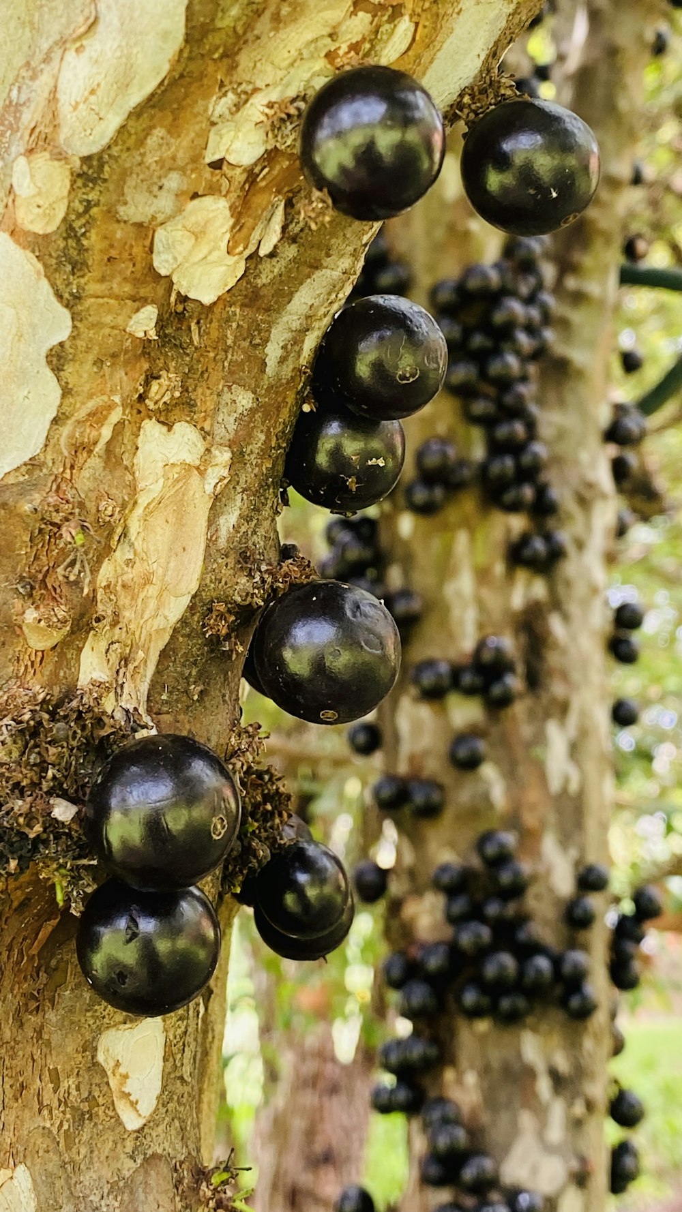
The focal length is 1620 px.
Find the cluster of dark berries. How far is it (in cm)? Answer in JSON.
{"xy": [409, 152], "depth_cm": 25.2}
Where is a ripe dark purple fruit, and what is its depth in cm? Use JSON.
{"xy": [163, 812], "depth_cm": 25.5}
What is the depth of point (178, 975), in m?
0.27
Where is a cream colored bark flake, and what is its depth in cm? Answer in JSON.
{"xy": [134, 1068], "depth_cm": 27.7}
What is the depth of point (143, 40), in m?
0.25
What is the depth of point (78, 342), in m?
0.27
